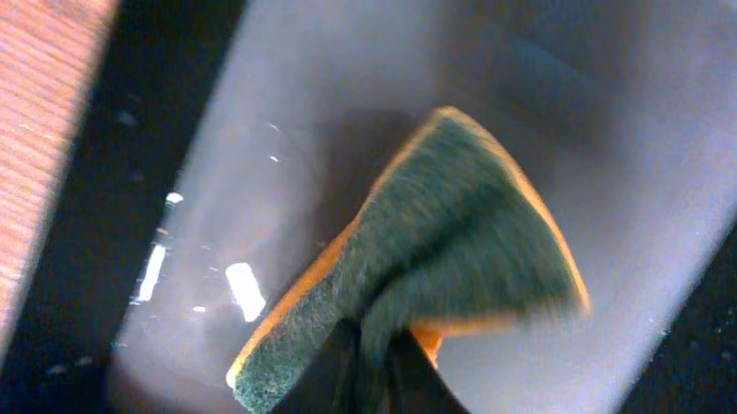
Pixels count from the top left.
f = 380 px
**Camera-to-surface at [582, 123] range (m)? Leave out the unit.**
0.120

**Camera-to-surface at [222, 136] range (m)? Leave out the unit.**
0.116

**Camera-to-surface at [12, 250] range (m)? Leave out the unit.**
0.122

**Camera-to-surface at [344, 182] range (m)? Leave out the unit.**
0.120

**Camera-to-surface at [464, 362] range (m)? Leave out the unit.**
0.134

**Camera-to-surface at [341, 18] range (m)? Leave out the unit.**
0.112

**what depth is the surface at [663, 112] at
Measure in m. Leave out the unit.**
0.120

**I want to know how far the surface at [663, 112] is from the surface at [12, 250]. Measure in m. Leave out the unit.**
0.218

